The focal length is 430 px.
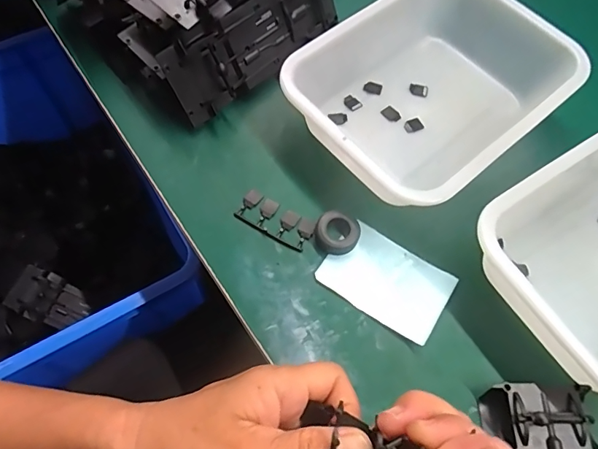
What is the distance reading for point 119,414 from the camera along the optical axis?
224 mm

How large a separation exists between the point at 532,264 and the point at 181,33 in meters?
0.368

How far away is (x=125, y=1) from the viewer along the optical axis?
0.407 m

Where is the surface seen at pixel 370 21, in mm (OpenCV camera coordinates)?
(66, -192, 422)

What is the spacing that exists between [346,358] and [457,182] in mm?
163

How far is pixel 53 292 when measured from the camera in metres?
0.680

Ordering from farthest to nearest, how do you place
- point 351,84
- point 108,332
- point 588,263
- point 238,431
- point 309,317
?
point 108,332
point 351,84
point 588,263
point 309,317
point 238,431

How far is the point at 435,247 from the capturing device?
434 millimetres

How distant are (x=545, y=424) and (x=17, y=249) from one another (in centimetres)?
75.0

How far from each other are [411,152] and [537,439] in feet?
0.848

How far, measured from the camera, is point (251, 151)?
420 millimetres

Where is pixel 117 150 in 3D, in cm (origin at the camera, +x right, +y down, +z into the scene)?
(-32.6, -13.2, 76.4)

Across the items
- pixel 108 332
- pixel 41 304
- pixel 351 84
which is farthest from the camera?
pixel 41 304

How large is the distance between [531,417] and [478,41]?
365mm

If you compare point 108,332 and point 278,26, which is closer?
point 278,26

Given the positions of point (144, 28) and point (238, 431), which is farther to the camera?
point (144, 28)

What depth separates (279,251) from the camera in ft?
1.231

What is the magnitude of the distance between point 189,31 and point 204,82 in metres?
0.044

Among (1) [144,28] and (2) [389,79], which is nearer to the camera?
(1) [144,28]

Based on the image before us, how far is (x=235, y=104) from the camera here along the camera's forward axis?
0.439 meters

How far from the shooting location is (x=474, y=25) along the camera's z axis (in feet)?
1.524

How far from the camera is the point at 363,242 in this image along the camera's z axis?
0.384m

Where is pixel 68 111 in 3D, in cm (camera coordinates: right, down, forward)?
(-41.3, -20.2, 76.3)
